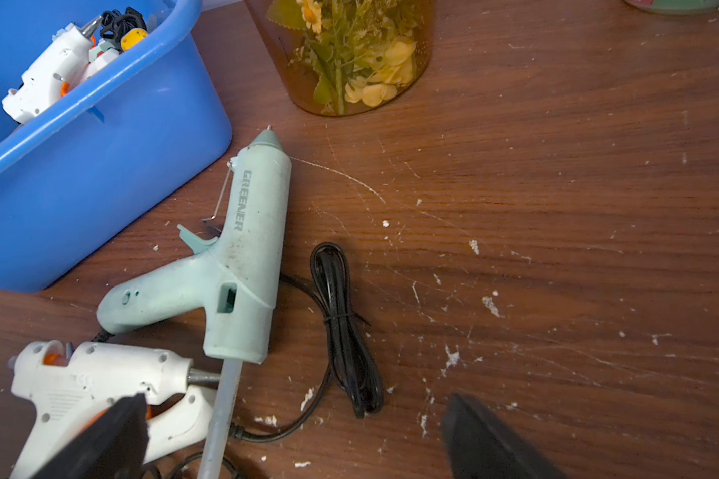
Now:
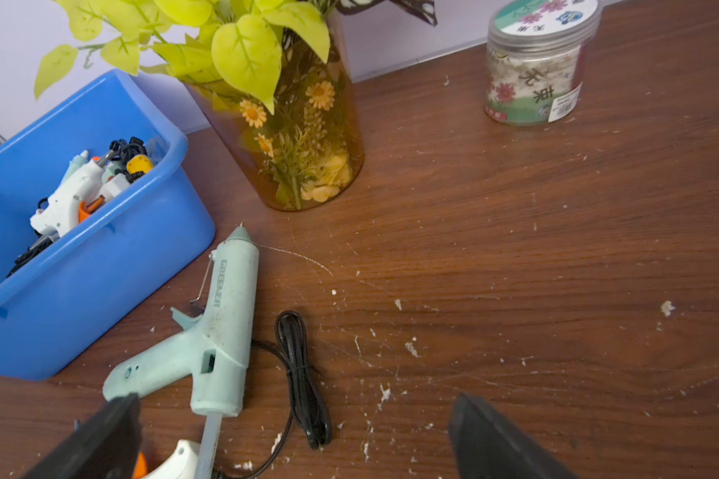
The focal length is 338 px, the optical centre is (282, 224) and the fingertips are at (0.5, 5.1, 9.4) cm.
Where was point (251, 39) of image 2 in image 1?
out of view
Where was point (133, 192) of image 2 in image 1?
[125, 66]
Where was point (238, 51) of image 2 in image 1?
out of view
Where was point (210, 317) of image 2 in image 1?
[229, 242]
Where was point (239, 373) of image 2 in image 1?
[265, 315]
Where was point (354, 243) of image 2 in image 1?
[415, 162]
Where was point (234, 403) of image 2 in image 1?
[258, 351]
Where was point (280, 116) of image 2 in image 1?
out of view
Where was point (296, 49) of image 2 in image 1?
out of view
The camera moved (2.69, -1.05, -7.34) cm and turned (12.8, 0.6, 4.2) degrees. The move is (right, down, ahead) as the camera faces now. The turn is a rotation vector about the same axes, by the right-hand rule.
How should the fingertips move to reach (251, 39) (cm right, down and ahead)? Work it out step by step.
Same point in image 1: out of view, so can't triangulate
Depth by eye ≈ 21.6 cm
Right of the camera ≈ -2.0 cm
Down from the camera ≈ -11.0 cm
Offset = (right, down, depth) - fingertips = (-2.0, -11.0, 21.6) - (0.5, 5.1, 9.4) = (-2.5, -16.1, 12.2) cm
If I closed now, would that point be between the fingertips? no
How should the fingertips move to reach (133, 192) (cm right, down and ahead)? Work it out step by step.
Same point in image 1: (125, 66)
Lens distortion: small, but non-square pixels can throw off triangulation
Depth by eye ≈ 30.5 cm
Right of the camera ≈ -13.5 cm
Down from the camera ≈ -2.7 cm
Offset = (right, down, depth) - fingertips = (-13.5, -2.7, 30.5) - (0.5, 5.1, 9.4) = (-14.0, -7.8, 21.1) cm
If I closed now, would that point be between the fingertips? no
